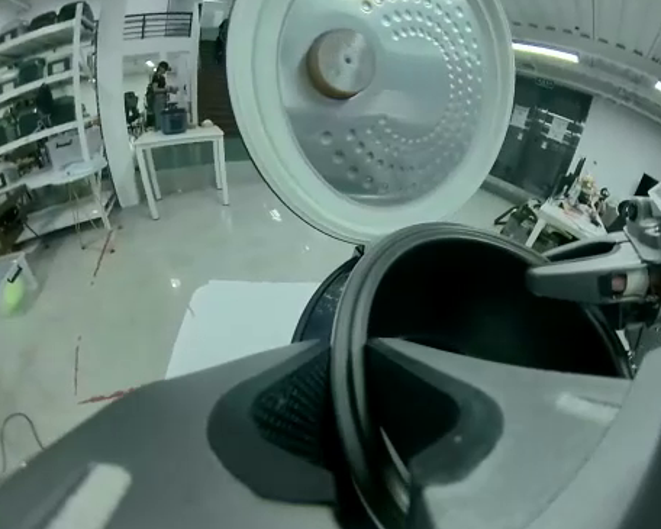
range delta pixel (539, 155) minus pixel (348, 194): 274.1 centimetres
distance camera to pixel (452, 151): 17.5 centimetres
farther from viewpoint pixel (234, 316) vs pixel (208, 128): pixel (208, 128)
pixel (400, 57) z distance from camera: 10.5 centimetres
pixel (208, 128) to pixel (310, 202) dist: 249.1 centimetres
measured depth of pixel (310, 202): 13.7 centimetres
